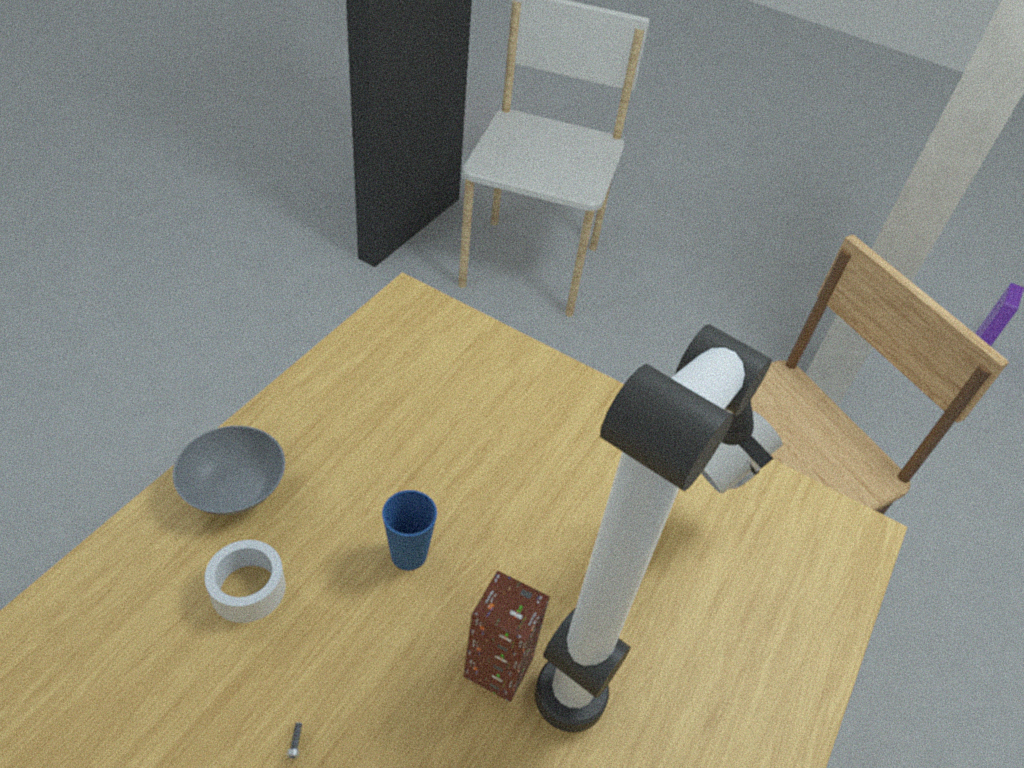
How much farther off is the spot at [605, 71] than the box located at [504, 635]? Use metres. About 1.60 m
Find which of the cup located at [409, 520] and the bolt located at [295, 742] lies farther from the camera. The cup
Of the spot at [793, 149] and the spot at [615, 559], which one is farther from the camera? The spot at [793, 149]
